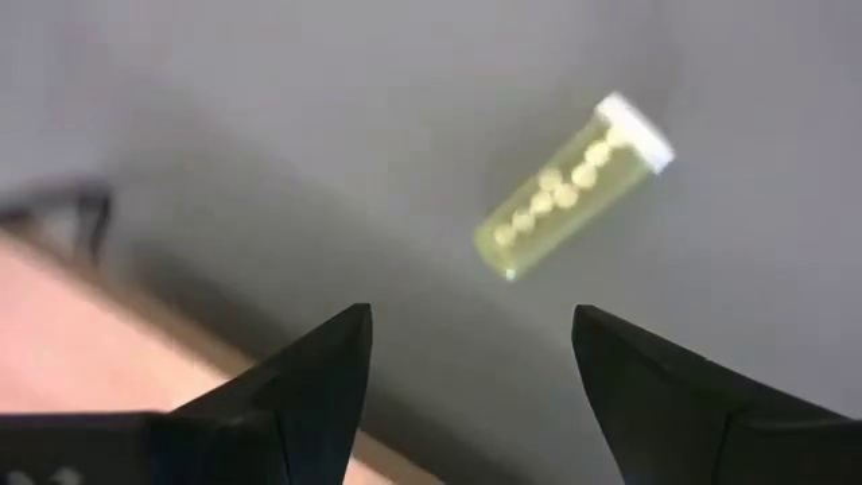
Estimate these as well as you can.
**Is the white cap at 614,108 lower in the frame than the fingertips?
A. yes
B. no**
B

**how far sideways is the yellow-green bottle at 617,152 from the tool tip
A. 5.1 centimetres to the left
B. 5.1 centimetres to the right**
B

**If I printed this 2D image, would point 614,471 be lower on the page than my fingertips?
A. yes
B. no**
A

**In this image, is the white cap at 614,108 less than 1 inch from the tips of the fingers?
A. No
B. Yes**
A

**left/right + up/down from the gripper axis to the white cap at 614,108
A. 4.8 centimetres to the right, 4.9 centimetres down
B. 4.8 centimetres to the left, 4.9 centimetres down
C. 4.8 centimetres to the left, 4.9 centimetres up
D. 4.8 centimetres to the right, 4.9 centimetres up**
D

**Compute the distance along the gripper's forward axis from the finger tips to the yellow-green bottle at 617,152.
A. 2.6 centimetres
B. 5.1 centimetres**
B

